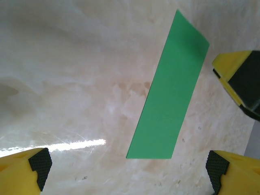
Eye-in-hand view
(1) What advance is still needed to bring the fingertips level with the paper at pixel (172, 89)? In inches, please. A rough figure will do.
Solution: 5
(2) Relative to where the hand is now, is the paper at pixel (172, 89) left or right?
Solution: right
